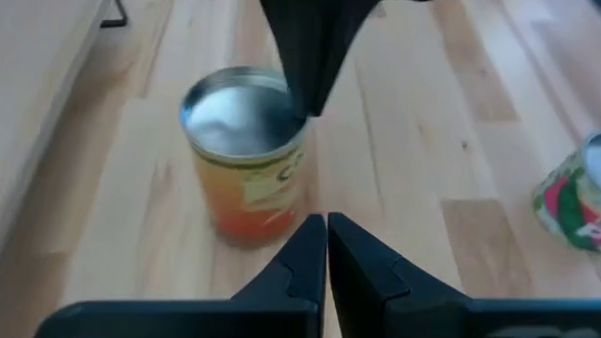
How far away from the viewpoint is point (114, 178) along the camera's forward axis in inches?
10.82

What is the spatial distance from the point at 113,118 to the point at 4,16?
14.4 cm

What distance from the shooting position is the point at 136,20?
0.386 metres

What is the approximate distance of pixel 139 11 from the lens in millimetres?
395

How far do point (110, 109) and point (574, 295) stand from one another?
0.376m

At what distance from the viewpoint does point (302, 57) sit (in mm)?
171

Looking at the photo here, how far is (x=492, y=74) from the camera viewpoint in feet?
1.112

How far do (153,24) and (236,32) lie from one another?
0.093 m

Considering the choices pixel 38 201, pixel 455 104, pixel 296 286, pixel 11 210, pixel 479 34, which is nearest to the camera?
pixel 296 286

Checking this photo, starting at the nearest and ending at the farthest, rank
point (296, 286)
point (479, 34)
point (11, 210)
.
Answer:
point (296, 286), point (11, 210), point (479, 34)

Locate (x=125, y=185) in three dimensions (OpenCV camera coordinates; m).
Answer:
(-0.134, 0.013, 0.272)

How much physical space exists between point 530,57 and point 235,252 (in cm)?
33.4

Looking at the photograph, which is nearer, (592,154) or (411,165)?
(592,154)

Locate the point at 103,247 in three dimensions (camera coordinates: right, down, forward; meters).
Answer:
(-0.136, 0.054, 0.244)

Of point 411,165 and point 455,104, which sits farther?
point 455,104

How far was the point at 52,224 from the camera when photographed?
253 mm

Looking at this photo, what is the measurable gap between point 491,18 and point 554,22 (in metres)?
0.064

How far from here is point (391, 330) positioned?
2.23 inches

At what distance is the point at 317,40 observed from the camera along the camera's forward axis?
0.170 m

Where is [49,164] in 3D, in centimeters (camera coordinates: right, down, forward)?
(-20.2, -0.4, 28.2)

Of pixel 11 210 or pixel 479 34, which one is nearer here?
pixel 11 210

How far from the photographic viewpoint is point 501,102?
0.319 metres

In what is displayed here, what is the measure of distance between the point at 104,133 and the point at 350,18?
232mm
